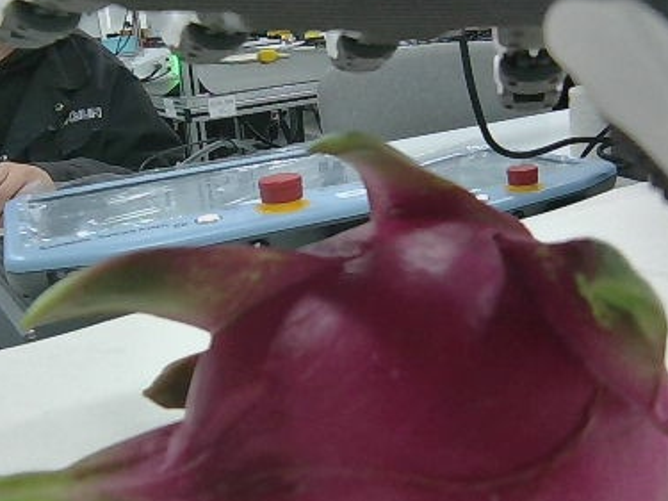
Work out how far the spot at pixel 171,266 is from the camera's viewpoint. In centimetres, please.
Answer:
15.2 centimetres
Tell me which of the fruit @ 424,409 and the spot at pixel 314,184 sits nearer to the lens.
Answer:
The fruit @ 424,409
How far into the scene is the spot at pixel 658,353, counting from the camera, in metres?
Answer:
0.159 metres
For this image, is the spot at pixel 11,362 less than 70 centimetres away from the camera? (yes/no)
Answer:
Yes
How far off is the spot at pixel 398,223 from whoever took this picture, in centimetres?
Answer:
18.1 centimetres
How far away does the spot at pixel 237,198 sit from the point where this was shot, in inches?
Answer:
22.2 inches
